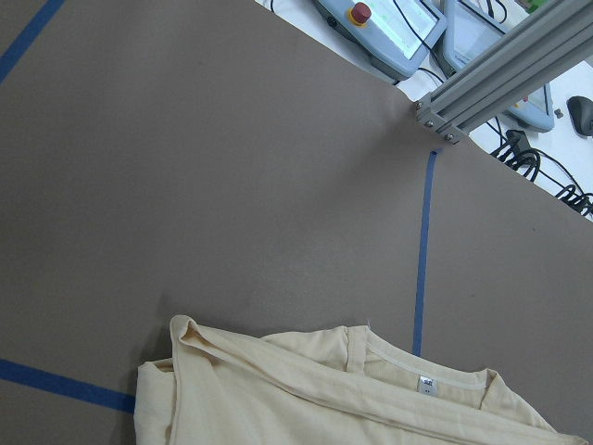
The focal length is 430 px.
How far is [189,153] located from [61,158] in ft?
0.307

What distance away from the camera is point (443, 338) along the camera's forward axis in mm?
422

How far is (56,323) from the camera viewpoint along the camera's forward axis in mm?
267

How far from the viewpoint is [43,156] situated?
298mm

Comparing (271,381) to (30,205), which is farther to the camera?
(271,381)

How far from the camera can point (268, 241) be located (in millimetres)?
362

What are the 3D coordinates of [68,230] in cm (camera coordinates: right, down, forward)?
(-15.4, 0.4, 28.9)

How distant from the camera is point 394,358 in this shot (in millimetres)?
384

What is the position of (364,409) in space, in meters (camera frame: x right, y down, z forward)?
(0.055, 0.149, 0.348)

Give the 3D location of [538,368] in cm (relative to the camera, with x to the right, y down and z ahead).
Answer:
(26.9, 16.0, 47.9)

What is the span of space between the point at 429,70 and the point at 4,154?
2.191 ft

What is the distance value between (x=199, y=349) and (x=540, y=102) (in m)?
0.870

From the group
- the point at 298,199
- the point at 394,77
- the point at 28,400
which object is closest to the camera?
the point at 28,400

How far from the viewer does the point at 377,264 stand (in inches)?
16.25

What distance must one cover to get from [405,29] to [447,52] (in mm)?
98

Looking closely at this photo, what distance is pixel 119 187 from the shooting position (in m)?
0.317

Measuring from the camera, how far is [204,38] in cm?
40.4

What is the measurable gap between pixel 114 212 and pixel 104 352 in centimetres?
9.7

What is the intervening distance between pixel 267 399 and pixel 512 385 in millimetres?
285

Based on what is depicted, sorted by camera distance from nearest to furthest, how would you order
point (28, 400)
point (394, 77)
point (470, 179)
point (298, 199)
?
point (28, 400) → point (298, 199) → point (470, 179) → point (394, 77)

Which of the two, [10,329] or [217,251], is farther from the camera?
[217,251]

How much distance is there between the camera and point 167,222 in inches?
12.80

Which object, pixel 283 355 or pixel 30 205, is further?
pixel 283 355
